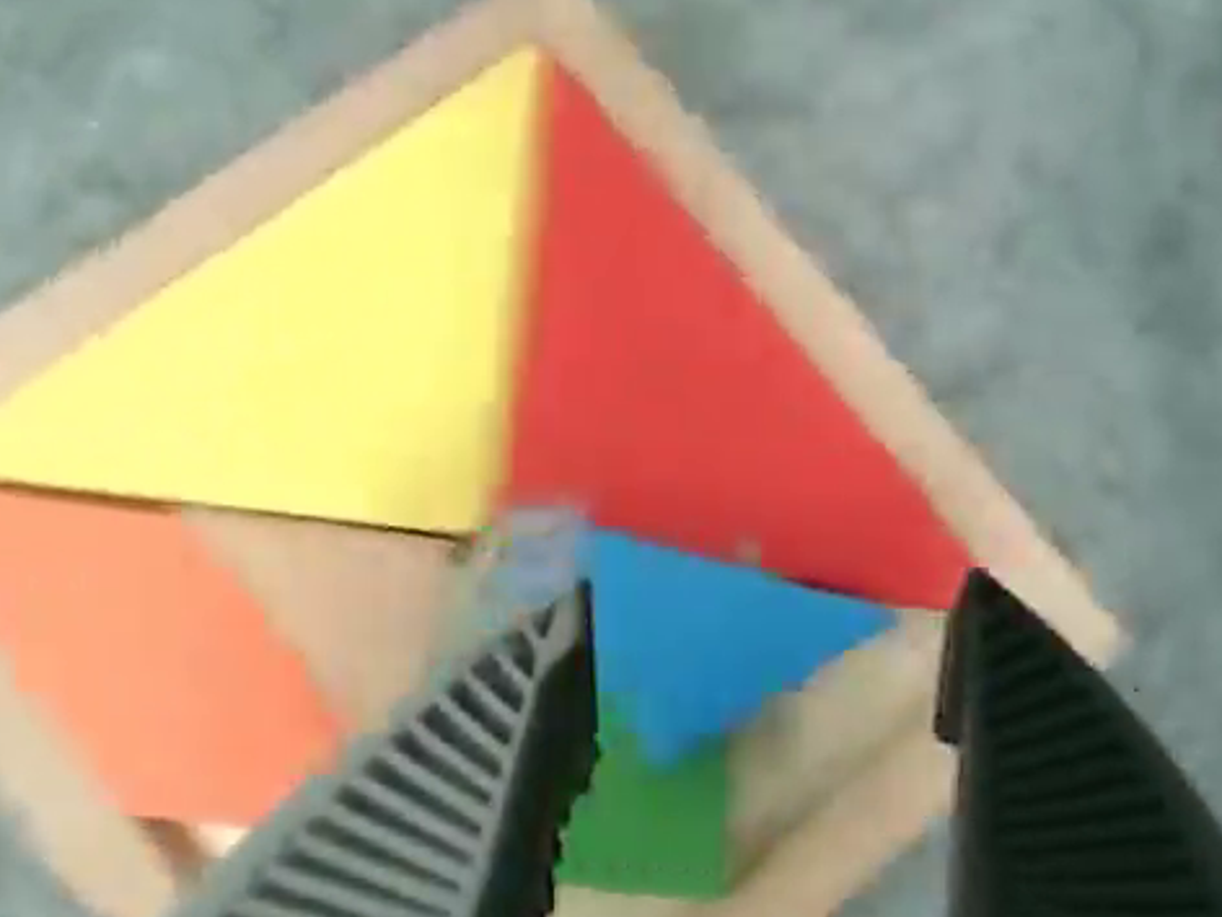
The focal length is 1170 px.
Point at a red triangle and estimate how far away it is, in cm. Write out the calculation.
Position in the image: (671, 413)
Opposite edges: (552, 501), (773, 317)
Span in pixels = √((773 − 552)² + (501 − 317)²) = 288 px
Physical span ≈ 3.8 cm
Distance = focal length × physical span ÷ span in pixels = 1170 × 3.8 ÷ 288 = 15.4 cm
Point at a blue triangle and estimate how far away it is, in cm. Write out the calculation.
Position in the image: (700, 638)
Opposite edges: (695, 747), (742, 569)
Span in pixels = √((742 − 695)² + (747 − 569)²) = 184 px
Physical span ≈ 2.2 cm
Distance = focal length × physical span ÷ span in pixels = 1170 × 2.2 ÷ 184 = 14.0 cm
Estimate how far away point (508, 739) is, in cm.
10.2
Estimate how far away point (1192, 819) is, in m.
0.09
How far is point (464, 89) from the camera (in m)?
0.16
